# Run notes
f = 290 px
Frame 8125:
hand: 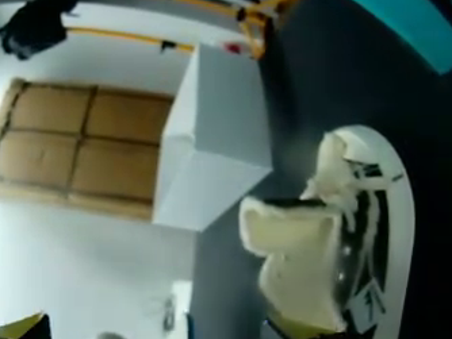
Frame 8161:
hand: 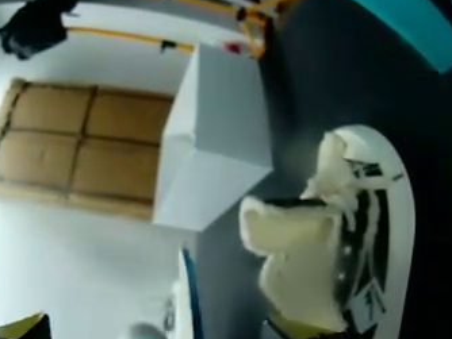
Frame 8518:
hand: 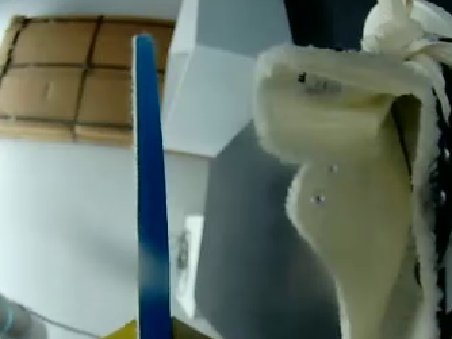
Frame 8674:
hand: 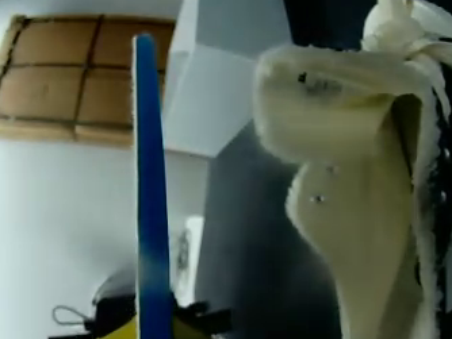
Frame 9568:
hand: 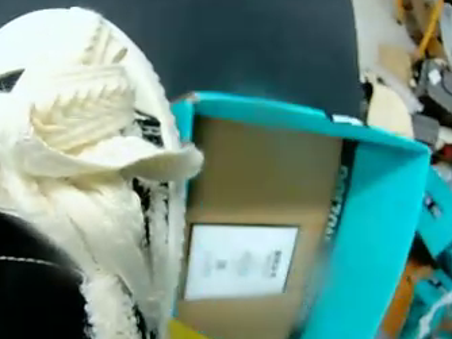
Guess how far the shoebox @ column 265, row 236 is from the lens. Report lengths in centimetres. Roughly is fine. approx. 40 cm
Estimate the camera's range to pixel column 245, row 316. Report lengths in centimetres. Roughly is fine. approx. 41 cm
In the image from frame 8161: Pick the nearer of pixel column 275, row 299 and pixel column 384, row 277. pixel column 384, row 277
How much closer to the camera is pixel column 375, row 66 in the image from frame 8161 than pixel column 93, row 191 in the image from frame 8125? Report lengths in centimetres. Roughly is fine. 111 cm
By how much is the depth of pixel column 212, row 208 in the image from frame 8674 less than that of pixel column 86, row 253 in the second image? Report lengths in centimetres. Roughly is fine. 73 cm
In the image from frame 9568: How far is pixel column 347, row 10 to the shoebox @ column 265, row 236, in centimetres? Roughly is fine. approx. 39 cm
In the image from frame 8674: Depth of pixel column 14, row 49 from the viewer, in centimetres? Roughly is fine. approx. 127 cm
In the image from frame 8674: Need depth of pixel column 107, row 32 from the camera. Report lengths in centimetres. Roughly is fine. approx. 144 cm
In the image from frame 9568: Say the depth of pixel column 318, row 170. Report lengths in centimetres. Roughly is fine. approx. 41 cm
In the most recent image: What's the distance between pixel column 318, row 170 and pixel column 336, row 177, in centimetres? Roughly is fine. approx. 4 cm
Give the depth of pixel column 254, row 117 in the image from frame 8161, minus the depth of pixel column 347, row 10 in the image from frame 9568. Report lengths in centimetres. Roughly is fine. 13 cm
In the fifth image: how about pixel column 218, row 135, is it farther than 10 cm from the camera yes
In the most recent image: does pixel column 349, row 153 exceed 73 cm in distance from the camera no
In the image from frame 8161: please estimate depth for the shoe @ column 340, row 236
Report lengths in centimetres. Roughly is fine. approx. 19 cm
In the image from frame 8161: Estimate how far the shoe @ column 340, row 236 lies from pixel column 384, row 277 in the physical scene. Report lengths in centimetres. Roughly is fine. approx. 6 cm
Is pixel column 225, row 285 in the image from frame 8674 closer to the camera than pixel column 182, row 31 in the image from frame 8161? yes
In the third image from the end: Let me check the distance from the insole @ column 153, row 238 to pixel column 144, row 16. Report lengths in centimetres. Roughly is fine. approx. 178 cm
